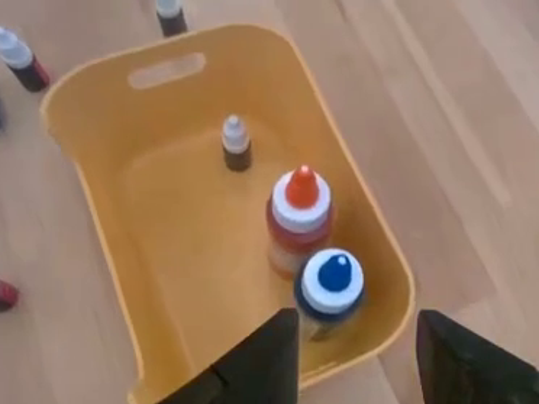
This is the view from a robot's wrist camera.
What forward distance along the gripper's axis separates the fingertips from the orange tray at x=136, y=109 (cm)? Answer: 21.1
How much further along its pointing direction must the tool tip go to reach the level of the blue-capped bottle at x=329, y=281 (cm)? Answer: 9.7
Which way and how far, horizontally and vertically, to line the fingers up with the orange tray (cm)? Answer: 12.4 to the left, 4.2 up
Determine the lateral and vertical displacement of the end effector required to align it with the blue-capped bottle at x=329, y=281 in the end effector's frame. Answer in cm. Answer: 0.6 to the left, 2.6 down
